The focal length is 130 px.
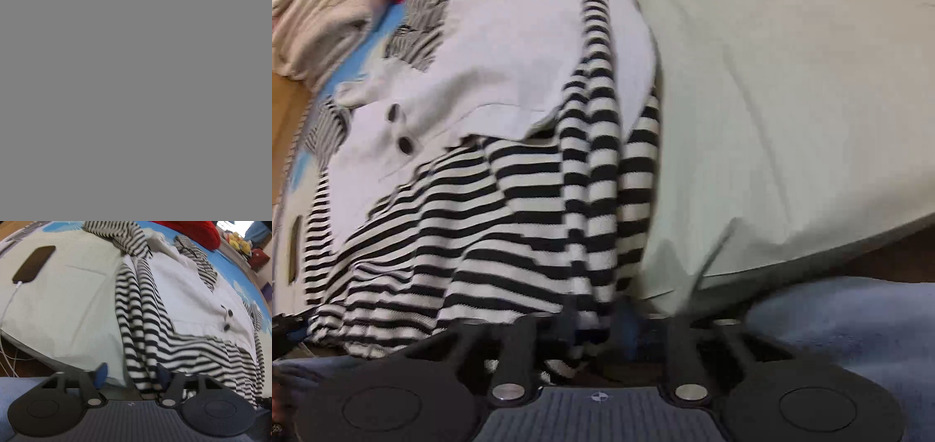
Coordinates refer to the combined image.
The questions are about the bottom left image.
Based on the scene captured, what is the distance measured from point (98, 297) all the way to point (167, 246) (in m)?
0.313

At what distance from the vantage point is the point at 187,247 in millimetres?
434

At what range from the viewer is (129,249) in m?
0.297

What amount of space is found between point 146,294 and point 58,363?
0.587 ft

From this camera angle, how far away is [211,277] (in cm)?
38.7

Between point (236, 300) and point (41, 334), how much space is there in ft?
2.259

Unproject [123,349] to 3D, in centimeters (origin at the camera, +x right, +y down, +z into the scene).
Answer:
(-1.3, 2.1, 18.7)

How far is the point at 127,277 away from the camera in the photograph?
0.242 metres

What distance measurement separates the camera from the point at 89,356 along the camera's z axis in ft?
0.566

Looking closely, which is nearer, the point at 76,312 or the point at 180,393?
the point at 180,393

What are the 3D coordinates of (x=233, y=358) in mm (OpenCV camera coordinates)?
(236, 55, 220)

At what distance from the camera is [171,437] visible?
0.116ft

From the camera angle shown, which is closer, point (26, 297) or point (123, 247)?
point (26, 297)

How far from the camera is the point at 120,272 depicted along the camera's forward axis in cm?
25.4

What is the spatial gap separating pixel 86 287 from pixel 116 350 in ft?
0.439

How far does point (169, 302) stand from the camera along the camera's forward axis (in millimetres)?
262

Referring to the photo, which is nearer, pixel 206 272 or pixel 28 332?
pixel 28 332
